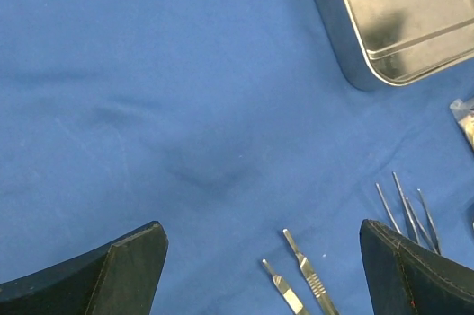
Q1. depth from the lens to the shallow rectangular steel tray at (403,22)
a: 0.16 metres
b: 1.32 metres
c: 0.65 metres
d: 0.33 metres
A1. d

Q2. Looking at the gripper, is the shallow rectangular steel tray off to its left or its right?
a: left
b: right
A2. b

